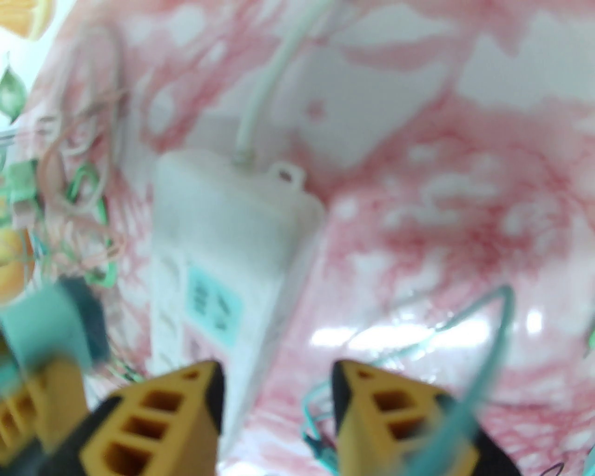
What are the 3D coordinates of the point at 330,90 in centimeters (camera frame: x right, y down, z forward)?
(2.1, -5.4, 11.5)

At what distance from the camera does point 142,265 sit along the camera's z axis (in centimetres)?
22.6

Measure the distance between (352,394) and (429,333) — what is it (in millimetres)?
69

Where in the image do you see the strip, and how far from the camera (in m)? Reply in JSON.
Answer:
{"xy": [223, 232], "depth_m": 0.123}

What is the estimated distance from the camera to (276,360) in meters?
0.17

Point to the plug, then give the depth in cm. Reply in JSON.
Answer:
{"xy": [42, 325], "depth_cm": 7.9}

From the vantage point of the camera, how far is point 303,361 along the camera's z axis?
0.529 feet

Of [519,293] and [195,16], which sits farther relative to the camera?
[195,16]

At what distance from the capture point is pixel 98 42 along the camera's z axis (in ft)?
0.65

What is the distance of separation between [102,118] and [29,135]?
1.101 feet

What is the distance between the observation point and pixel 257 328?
0.13 metres

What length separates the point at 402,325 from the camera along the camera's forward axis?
12.4 cm

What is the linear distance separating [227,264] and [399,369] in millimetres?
96

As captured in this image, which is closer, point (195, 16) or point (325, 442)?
point (195, 16)

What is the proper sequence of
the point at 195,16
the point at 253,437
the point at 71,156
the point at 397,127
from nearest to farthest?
the point at 397,127 → the point at 195,16 → the point at 253,437 → the point at 71,156

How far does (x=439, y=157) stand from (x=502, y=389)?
4.53 inches

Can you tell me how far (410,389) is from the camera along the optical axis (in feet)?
0.22

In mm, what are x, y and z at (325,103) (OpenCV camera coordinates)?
(19, -49, 118)

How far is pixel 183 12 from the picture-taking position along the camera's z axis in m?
0.14
